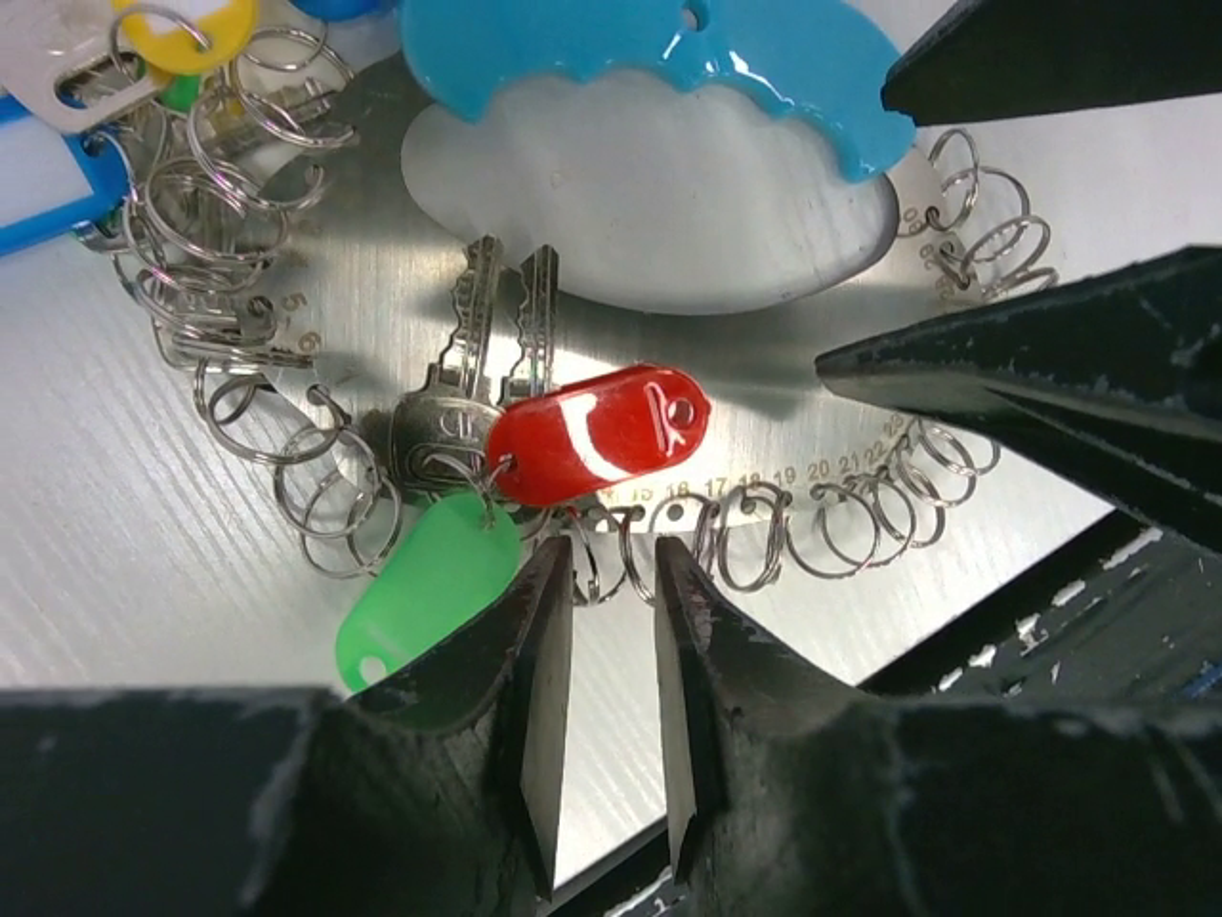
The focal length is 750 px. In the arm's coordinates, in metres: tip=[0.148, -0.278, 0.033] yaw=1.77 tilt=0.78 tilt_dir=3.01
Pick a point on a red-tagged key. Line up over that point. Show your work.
Red-tagged key: pixel (604, 430)
Spot straight below the gripper: (584, 530)
Gap right in the picture ≈ 0.002 m
Gap up in the picture ≈ 0.024 m
Picture right, in the arm's axes = (cos(yaw), sin(yaw)) = (cos(1.77), sin(1.77)) = (-0.198, 0.980)
Picture up, in the arm's axes = (-sin(yaw), cos(yaw)) = (-0.980, -0.198)
Move = gap right × picture right + gap up × picture up = 0.002 × (-0.198, 0.980) + 0.024 × (-0.980, -0.198) = (-0.024, -0.003) m
Goal = tip + move = (0.148, -0.278) + (-0.024, -0.003) = (0.124, -0.281) m
Length of the move = √((-0.024)² + (-0.003)²) = 0.024 m
Lined up before the move (within 0.02 m)? 0.024 ≥ 0.02, so no
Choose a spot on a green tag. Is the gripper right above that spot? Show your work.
Green tag: pixel (451, 568)
Spot straight below the gripper: (584, 530)
Gap right in the picture ≈ -0.030 m
Gap up in the picture ≈ -0.002 m
Picture right, in the arm's axes = (cos(yaw), sin(yaw)) = (cos(1.77), sin(1.77)) = (-0.198, 0.980)
Picture up, in the arm's axes = (-sin(yaw), cos(yaw)) = (-0.980, -0.198)
Move = gap right × picture right + gap up × picture up = -0.030 × (-0.198, 0.980) + (-0.002) × (-0.980, -0.198) = (0.008, -0.029) m
Goal = tip + move = (0.148, -0.278) + (0.008, -0.029) = (0.156, -0.307) m
Length of the move = √(0.008² + (-0.029)²) = 0.030 m
Lined up (within 0.02 m)? 0.030 ≥ 0.02, so no
